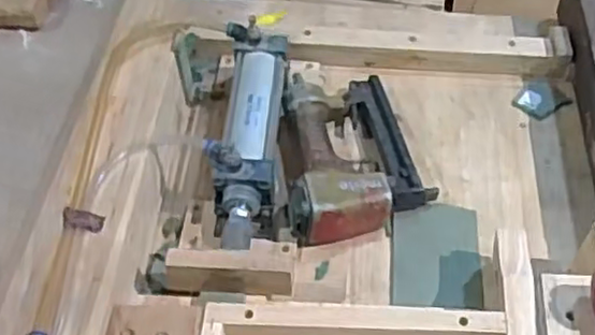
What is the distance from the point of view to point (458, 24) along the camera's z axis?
963 millimetres

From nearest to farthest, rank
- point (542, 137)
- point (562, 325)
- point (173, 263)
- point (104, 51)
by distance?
point (562, 325) < point (173, 263) < point (104, 51) < point (542, 137)

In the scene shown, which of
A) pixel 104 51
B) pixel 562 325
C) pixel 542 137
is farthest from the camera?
pixel 542 137

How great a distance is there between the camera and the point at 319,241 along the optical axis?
0.743 meters

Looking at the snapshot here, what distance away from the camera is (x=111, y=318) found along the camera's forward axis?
0.639 metres

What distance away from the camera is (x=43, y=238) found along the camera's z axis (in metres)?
0.648

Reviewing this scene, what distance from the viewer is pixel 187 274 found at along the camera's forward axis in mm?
689

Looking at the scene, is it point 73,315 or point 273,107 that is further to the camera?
point 273,107

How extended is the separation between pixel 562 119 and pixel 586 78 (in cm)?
6.1

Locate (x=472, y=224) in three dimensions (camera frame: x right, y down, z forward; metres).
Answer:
(0.190, 0.062, 0.778)

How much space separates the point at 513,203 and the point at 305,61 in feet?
1.033

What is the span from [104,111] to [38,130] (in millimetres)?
102

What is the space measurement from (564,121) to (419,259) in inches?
11.03

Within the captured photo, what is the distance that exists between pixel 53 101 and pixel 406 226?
372 mm

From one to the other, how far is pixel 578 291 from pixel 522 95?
0.327 m

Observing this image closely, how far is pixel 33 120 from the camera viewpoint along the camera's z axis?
2.215 feet

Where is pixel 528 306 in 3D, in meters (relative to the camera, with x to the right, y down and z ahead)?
(0.209, 0.125, 0.637)

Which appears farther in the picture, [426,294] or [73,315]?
[426,294]

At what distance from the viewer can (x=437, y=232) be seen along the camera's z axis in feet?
2.538

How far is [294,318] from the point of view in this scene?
65.4 cm

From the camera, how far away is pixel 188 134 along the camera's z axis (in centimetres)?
86.2

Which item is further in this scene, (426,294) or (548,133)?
(548,133)

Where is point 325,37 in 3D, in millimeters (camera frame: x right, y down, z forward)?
(37, -163, 929)
